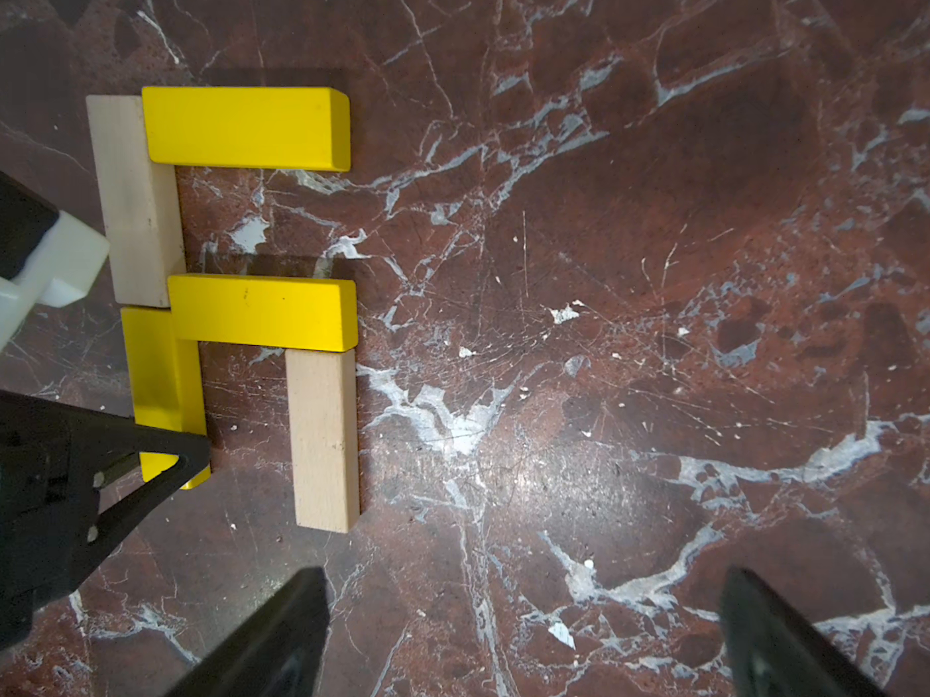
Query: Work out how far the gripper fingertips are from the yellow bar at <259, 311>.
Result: Roughly 7.1 inches.
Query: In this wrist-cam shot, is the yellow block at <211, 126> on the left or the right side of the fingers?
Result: Left.
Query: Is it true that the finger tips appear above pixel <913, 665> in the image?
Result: Yes.
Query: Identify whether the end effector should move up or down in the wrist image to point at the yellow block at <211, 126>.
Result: Up.
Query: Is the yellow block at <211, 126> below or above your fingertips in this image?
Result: Above.
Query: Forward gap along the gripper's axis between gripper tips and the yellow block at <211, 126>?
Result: Roughly 5.8 inches.
